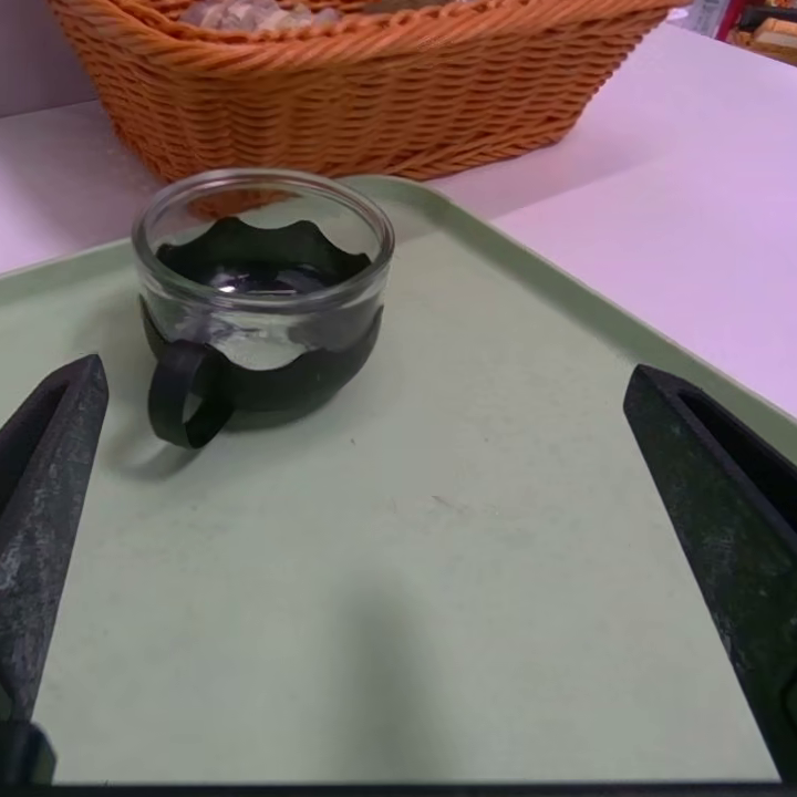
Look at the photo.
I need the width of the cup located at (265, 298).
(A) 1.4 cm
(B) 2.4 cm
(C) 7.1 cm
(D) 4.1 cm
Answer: C
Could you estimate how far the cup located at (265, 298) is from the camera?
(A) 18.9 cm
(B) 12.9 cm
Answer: A
